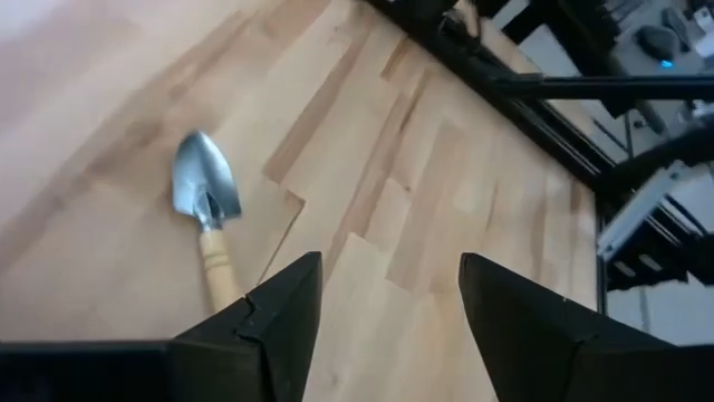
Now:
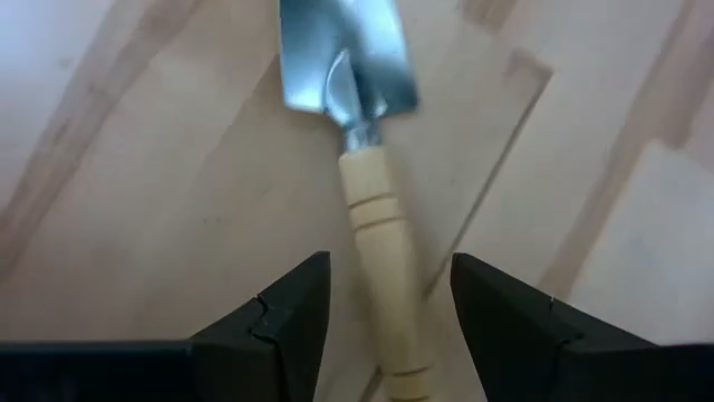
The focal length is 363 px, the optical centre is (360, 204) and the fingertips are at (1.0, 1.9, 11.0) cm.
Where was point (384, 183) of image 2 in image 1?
[222, 247]
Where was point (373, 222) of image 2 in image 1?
[217, 264]
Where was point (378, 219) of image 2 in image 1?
[219, 263]
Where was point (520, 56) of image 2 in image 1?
[289, 193]
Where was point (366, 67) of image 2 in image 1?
[218, 195]
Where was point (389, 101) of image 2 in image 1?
[226, 211]
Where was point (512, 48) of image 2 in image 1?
[286, 189]
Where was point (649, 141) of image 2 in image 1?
[350, 233]
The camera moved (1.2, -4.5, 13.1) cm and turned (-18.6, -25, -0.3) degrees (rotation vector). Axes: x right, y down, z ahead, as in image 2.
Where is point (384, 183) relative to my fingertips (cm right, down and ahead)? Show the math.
Same point in image 1: (222, 247)
Lens distortion: small
Without the rotation = (222, 247) rotated by (18.6, 25, 0.3) degrees = (387, 127)
Parallax in y = 127 - 183 = -56 px
Pixels from centre = 127 - 204 = -77 px
Depth = (focal length · move down - pixels from centre · move ahead) / parallax = (363 · (-4.5) - (-77) · 13.1) / (-56) = (-1633.5 - (-1008.7)) / (-56) = -624.8 / (-56) = 11.2 cm
Right of the camera = (x - centre x) · depth / focal length = (384 - 360) · 11.2 / 363 = 0.7 cm
Down from the camera = (y - centre y) · depth / focal length = (183 - 204) · 11.2 / 363 = -0.6 cm
Offset = (right, down, depth) - fingertips = (0.7, -0.6, 11.2) - (1.0, 1.9, 11.0) = (-0.3, -2.5, 0.2) cm
Between the fingers? no
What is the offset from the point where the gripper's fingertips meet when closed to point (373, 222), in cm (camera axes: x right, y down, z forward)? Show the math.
Same point in image 1: (217, 264)
Lens distortion: small
Without the rotation = (217, 264) rotated by (18.6, 25, 0.3) degrees = (383, 143)
Parallax in y = 143 - 222 = -79 px
Pixels from centre = 143 - 204 = -61 px
Depth = (focal length · move down - pixels from centre · move ahead) / parallax = (363 · (-4.5) - (-61) · 13.1) / (-79) = (-1633.5 - (-799.1)) / (-79) = -834.4 / (-79) = 10.6 cm
Right of the camera = (x - centre x) · depth / focal length = (373 - 360) · 10.6 / 363 = 0.4 cm
Down from the camera = (y - centre y) · depth / focal length = (222 - 204) · 10.6 / 363 = 0.5 cm
Offset = (right, down, depth) - fingertips = (0.4, 0.5, 10.6) - (1.0, 1.9, 11.0) = (-0.6, -1.4, -0.4) cm
Between the fingers? maybe
